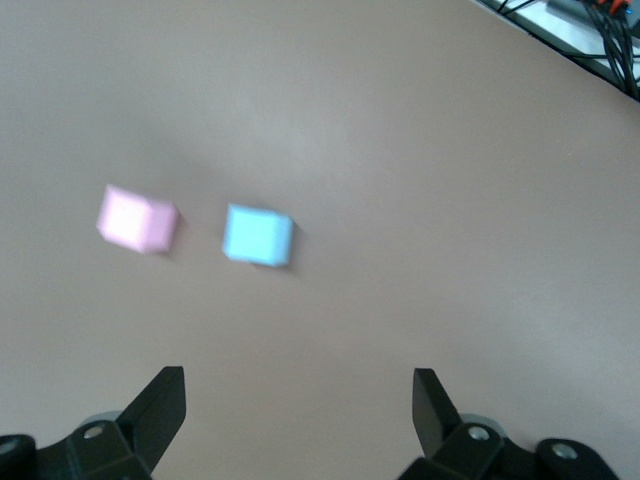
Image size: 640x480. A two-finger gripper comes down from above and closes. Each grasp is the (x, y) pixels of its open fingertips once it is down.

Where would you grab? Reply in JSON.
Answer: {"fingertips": [[130, 248], [154, 193]]}

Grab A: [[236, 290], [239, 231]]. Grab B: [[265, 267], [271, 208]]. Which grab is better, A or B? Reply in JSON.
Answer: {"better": "B", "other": "finger_hits_object"}

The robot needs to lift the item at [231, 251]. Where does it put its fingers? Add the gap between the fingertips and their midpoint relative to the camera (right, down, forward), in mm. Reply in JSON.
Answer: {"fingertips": [[254, 264], [268, 207]], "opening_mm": 76, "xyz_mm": [-79, -10, 493]}

